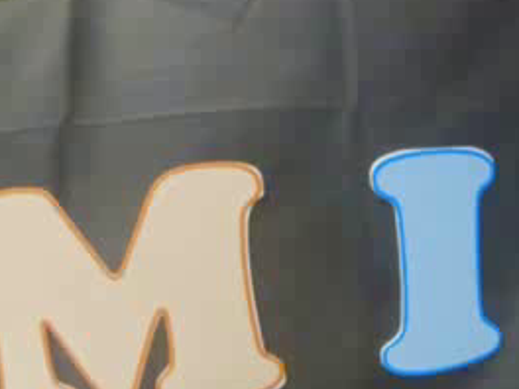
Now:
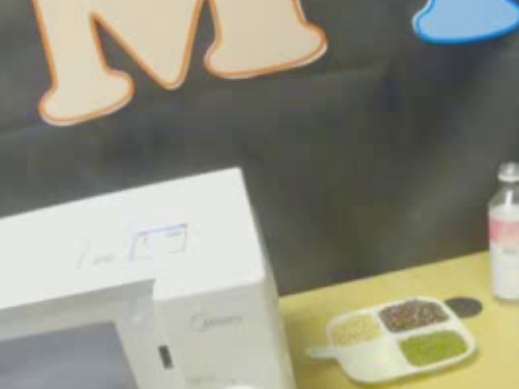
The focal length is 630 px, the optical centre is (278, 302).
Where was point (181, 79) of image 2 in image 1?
out of view
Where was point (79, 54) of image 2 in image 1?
[28, 360]
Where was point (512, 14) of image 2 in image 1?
[488, 340]
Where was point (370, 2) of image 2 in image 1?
[337, 327]
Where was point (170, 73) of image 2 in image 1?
out of view
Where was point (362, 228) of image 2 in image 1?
out of view
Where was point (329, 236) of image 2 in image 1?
out of view
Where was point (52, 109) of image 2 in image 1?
out of view
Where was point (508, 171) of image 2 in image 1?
out of view
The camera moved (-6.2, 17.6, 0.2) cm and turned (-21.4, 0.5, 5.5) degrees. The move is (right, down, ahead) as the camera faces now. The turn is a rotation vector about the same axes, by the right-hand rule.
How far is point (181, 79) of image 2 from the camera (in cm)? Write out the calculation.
Match in image 1: out of view, so can't triangulate
Depth ≈ 71.0 cm
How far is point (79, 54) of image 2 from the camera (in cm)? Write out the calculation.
Match in image 1: (28, 360)
Lens distortion: too large to triangulate
Depth ≈ 66.7 cm
